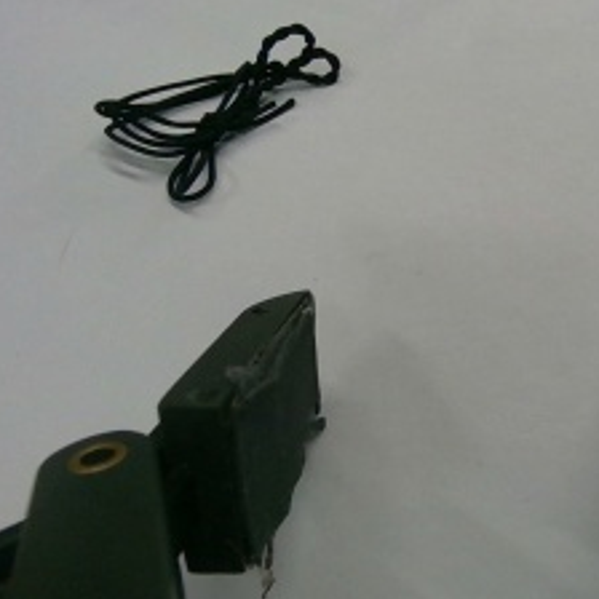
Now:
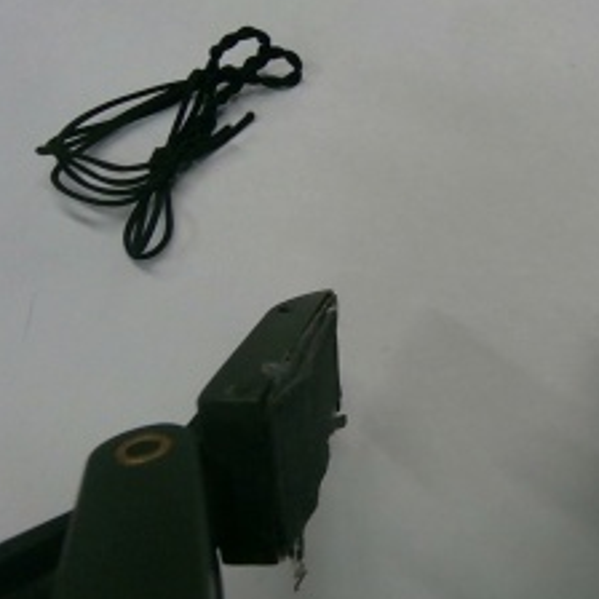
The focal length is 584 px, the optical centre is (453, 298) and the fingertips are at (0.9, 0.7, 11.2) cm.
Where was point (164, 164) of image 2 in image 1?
[212, 125]
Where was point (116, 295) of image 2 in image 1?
[154, 232]
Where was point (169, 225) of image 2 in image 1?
[211, 179]
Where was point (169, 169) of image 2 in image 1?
[216, 132]
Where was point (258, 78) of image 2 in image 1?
[300, 74]
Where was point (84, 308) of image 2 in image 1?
[121, 241]
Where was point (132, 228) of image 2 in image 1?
[176, 177]
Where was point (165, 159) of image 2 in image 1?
[214, 120]
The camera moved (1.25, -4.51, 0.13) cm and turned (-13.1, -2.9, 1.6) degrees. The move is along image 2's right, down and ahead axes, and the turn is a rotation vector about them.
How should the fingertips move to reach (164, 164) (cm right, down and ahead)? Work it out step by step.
Same point in image 1: (212, 125)
Lens distortion: small
With the camera's turn undone = (212, 125) rotated by (13.1, 2.9, -1.6) degrees = (217, -21)
Disparity in y = -21 - 164 = -185 px
Pixels from centre = -21 - 298 = -319 px
Depth = (focal length · move down - pixels from centre · move ahead) / disparity = (584 · (-4.51) - (-319) · 0.13) / (-185) = (-2633.84 - (-41.47)) / (-185) = -2592.37 / (-185) = 14.0 cm
Right of the camera = (x - centre x) · depth / focal length = (164 - 453) · 14.0 / 584 = -6.9 cm
Down from the camera = (y - centre y) · depth / focal length = (164 - 298) · 14.0 / 584 = -3.2 cm
Offset = (right, down, depth) - fingertips = (-6.9, -3.2, 14.0) - (0.9, 0.7, 11.2) = (-7.8, -3.9, 2.8) cm
Between the fingers? no
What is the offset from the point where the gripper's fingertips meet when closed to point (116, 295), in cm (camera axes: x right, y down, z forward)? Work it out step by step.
Same point in image 1: (154, 232)
Lens distortion: small
With the camera's turn undone = (154, 232) rotated by (13.1, 2.9, -1.6) degrees = (173, 103)
Disparity in y = 103 - 295 = -192 px
Pixels from centre = 103 - 298 = -195 px
Depth = (focal length · move down - pixels from centre · move ahead) / disparity = (584 · (-4.51) - (-195) · 0.13) / (-192) = (-2633.84 - (-25.35)) / (-192) = -2608.49 / (-192) = 13.6 cm
Right of the camera = (x - centre x) · depth / focal length = (116 - 453) · 13.6 / 584 = -7.8 cm
Down from the camera = (y - centre y) · depth / focal length = (295 - 298) · 13.6 / 584 = -0.1 cm
Offset = (right, down, depth) - fingertips = (-7.8, -0.1, 13.6) - (0.9, 0.7, 11.2) = (-8.7, -0.8, 2.4) cm
Between the fingers? no
